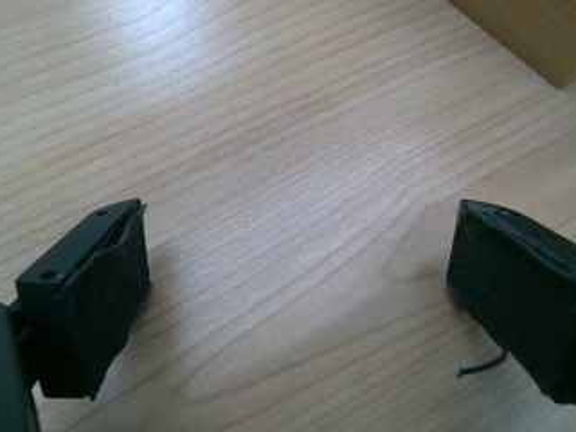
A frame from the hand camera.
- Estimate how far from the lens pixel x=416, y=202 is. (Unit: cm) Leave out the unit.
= 11.9
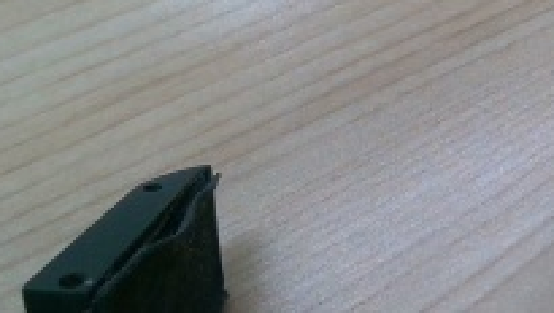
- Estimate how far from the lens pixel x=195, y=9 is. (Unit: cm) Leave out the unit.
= 14.2
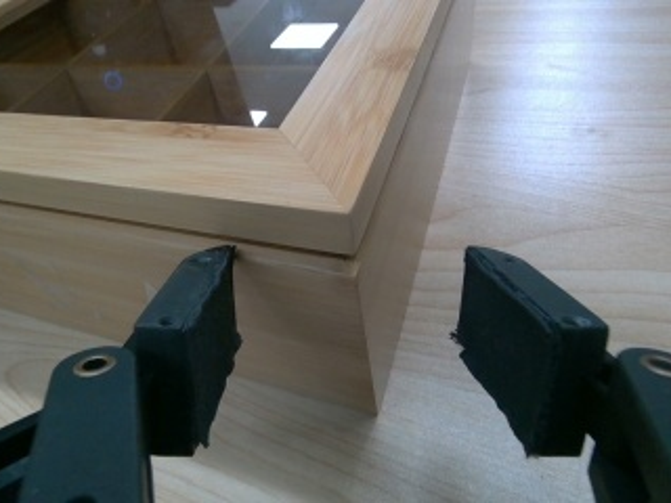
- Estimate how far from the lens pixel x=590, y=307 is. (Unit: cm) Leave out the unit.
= 16.5
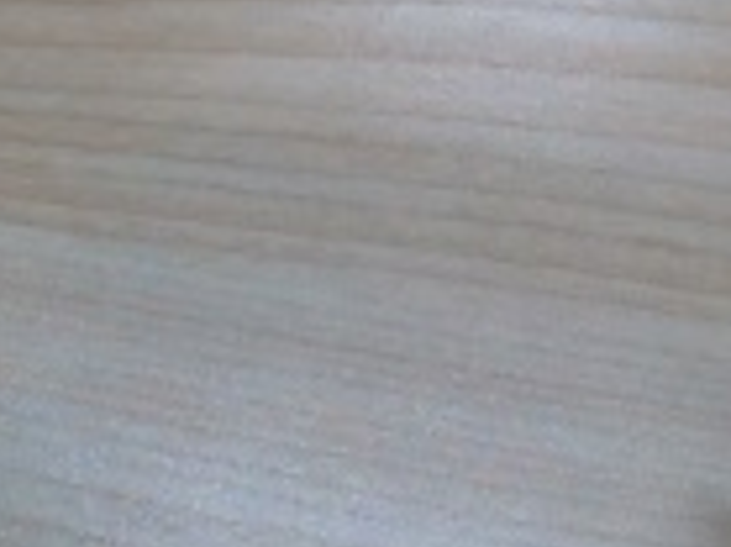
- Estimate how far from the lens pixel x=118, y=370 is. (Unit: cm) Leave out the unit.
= 11.1
